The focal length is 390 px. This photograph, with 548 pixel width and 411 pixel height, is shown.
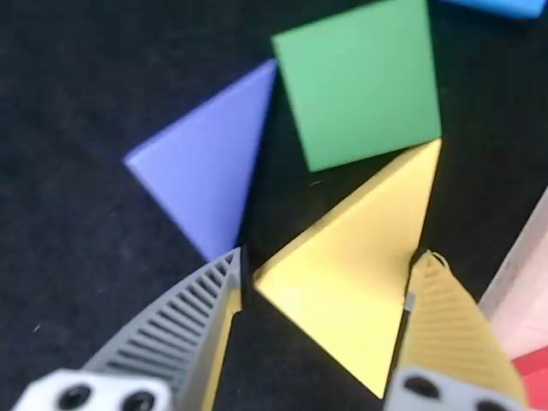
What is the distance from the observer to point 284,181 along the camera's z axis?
11.5cm

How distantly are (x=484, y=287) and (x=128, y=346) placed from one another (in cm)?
11.1

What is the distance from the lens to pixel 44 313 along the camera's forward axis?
0.437 feet

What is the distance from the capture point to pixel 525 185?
114 mm

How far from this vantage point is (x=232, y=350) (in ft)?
0.459

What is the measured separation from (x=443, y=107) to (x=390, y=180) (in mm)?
23

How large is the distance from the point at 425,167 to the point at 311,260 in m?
0.042

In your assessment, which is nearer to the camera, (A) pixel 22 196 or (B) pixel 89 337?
(A) pixel 22 196

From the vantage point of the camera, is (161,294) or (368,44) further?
(161,294)

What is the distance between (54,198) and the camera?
0.378 feet

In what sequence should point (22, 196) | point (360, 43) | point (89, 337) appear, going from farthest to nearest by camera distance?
point (89, 337) → point (22, 196) → point (360, 43)

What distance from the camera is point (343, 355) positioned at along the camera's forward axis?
13.4 cm

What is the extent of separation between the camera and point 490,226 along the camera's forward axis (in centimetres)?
11.9

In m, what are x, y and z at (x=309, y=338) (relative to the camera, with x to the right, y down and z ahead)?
(0.016, 0.049, 0.138)

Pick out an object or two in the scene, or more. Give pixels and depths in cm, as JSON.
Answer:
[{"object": "green square", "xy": [360, 80], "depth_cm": 9.6}, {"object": "purple triangle", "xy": [205, 163], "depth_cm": 10.7}, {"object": "yellow triangle", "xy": [351, 291], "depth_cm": 12.2}]

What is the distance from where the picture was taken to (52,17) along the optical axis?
3.74 inches

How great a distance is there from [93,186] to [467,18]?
108mm

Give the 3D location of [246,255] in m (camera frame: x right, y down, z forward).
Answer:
(-0.006, 0.017, 0.121)
